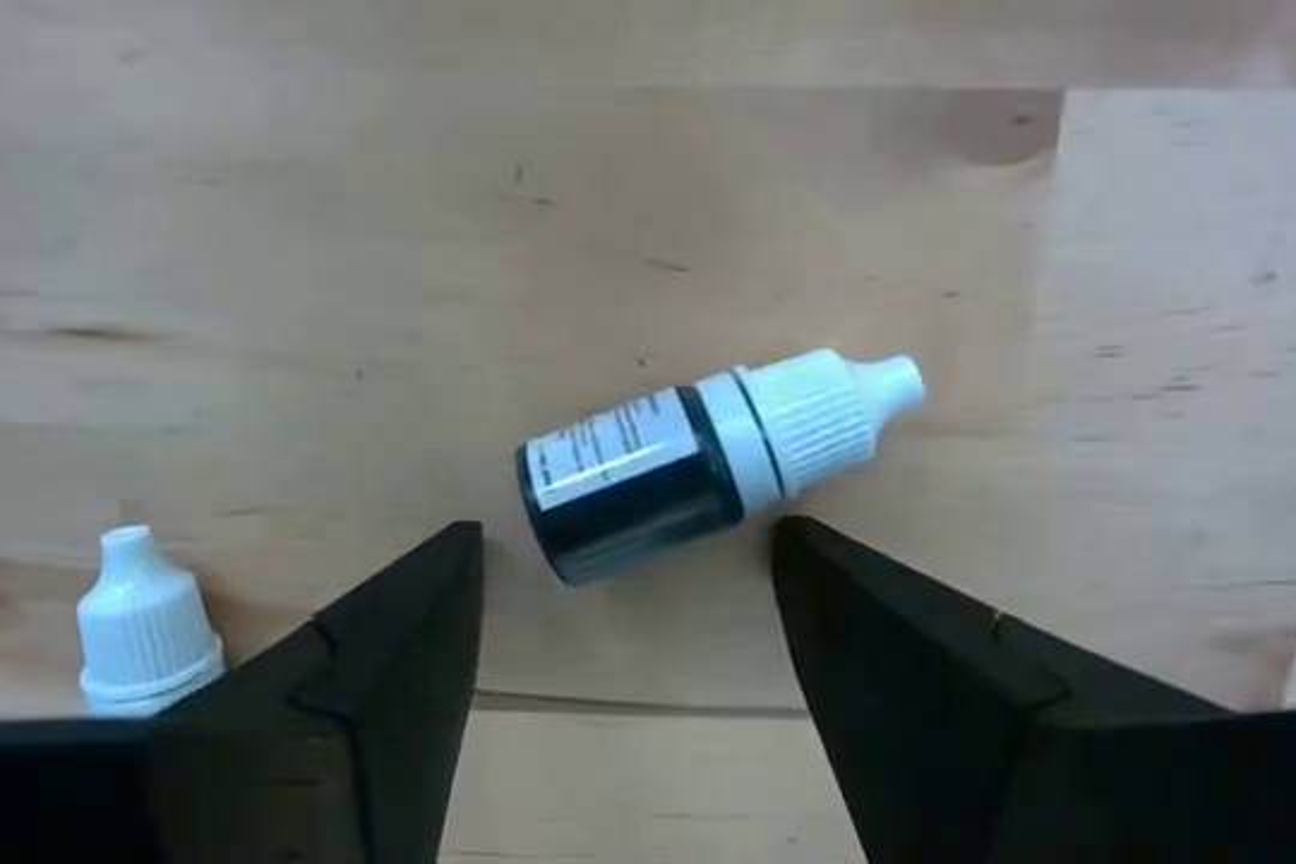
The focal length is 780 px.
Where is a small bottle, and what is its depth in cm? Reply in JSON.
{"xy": [685, 459], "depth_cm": 8.5}
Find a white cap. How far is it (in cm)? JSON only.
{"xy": [152, 646], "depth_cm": 9.7}
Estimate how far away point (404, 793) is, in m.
0.072
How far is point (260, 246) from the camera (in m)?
0.096
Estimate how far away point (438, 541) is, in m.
0.096
